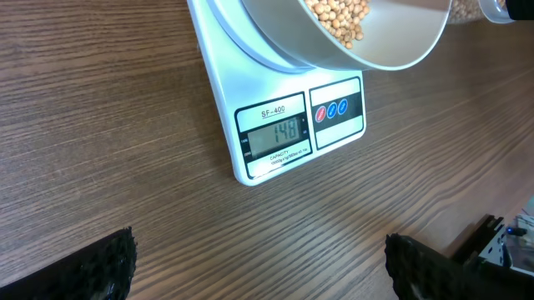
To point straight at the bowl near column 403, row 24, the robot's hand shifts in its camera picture up.
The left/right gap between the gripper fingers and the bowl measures 102 millimetres to the right.
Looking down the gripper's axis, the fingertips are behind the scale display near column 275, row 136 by 126 millimetres.
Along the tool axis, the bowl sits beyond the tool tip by 152 millimetres.
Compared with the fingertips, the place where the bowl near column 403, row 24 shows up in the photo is higher.
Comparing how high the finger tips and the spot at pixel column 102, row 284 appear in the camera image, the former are higher.
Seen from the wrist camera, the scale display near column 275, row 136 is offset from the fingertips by 7 millimetres to the right.
